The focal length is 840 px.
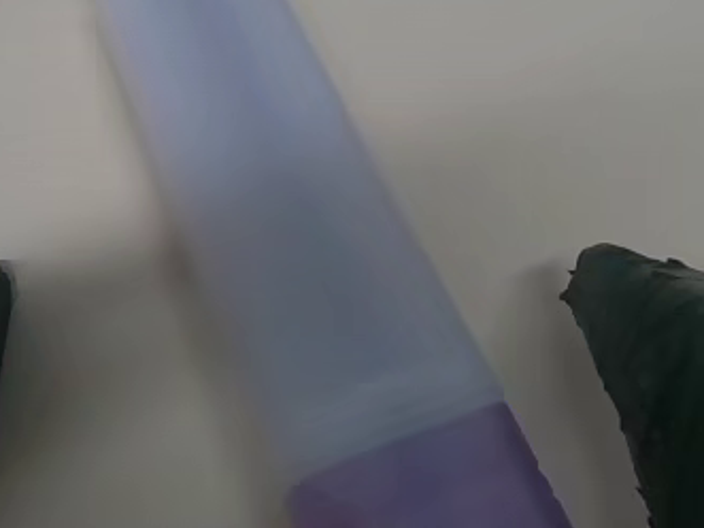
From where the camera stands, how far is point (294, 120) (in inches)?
4.50

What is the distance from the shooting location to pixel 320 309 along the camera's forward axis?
100 mm

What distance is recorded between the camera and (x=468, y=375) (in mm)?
100

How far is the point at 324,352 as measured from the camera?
9.8cm

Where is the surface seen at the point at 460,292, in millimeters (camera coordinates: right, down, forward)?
(13, 4, 111)

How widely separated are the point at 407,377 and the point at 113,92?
59mm

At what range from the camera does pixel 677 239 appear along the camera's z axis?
0.126m

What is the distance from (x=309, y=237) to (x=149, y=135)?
0.028 m

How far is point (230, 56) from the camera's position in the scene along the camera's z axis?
118mm

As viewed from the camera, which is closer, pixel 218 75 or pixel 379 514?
pixel 379 514

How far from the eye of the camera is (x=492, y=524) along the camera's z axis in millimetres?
87

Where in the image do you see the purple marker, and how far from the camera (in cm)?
[283,343], 9.8 cm

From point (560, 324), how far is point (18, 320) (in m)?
0.069

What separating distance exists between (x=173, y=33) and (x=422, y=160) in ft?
0.132

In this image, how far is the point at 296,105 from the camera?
11.6 centimetres

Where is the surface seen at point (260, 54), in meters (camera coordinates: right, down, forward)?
(-0.013, -0.030, 0.119)
